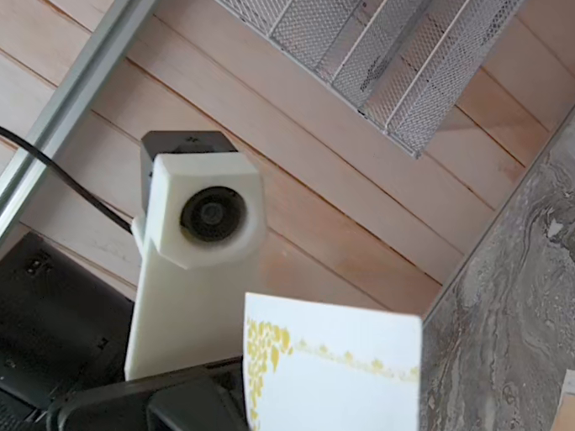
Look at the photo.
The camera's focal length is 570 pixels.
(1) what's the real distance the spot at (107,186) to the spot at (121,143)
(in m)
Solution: Looks like 0.047 meters.
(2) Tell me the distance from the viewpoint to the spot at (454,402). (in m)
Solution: 0.523 meters, roughly.
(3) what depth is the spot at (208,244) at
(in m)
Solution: That's 0.198 meters.
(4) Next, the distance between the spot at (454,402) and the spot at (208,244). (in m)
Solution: Roughly 0.407 meters in a straight line.
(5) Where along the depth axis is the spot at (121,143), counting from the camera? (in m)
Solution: The depth is 0.674 meters.
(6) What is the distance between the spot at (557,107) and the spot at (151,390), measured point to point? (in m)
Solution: Around 0.608 meters.
